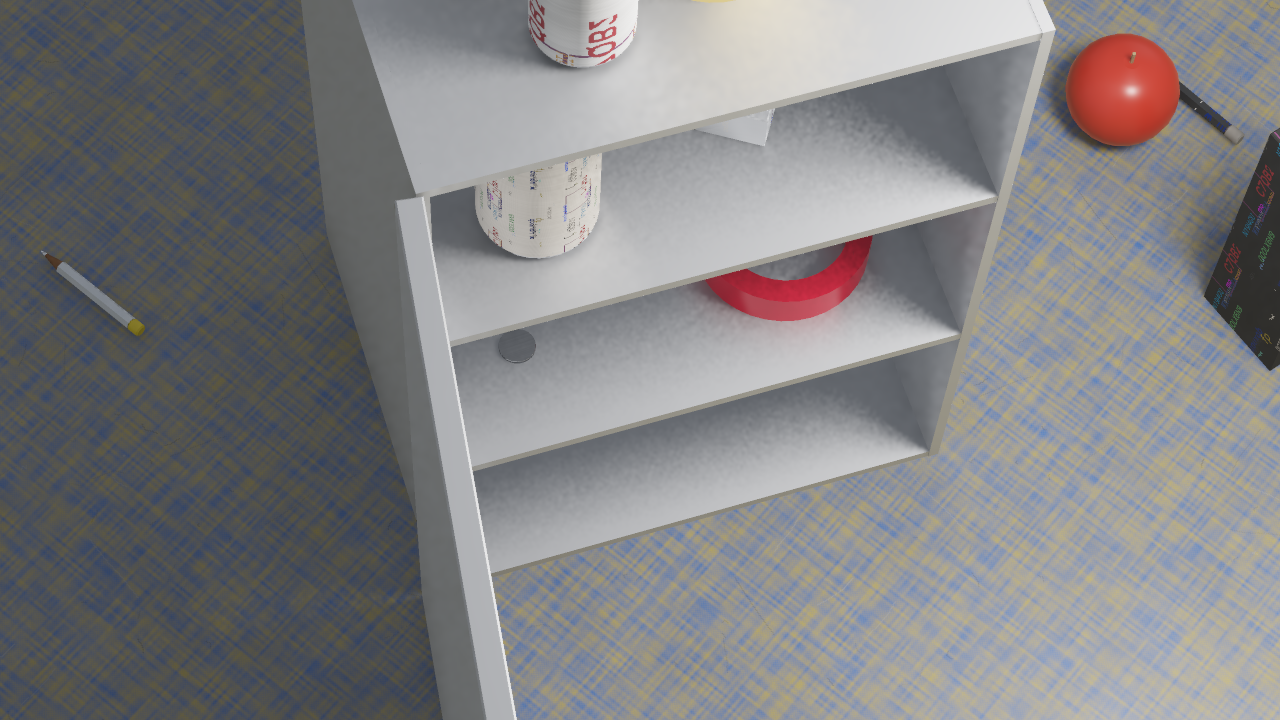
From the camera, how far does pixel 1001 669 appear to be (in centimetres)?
192.5

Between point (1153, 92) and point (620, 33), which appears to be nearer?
point (620, 33)

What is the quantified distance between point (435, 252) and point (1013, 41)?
32.9 centimetres

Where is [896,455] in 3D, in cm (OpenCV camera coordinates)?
(16.1, 6.0, 198.0)

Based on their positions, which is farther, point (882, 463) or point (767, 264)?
point (882, 463)

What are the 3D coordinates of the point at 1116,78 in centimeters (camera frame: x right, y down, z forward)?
(30.8, -18.2, 204.2)

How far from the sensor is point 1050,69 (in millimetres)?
2122

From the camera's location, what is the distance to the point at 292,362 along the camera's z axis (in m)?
2.003

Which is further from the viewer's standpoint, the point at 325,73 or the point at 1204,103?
the point at 1204,103

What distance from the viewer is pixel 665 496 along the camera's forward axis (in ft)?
6.438

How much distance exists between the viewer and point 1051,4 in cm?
214.5

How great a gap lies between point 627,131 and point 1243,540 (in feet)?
2.069

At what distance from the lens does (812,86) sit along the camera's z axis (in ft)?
5.035

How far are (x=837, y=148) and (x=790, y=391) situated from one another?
1.054ft

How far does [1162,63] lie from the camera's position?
2.052m

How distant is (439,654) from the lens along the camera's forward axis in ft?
5.876

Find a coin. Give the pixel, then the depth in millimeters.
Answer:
[517, 346], 1823 millimeters

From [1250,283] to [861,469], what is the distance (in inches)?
10.66
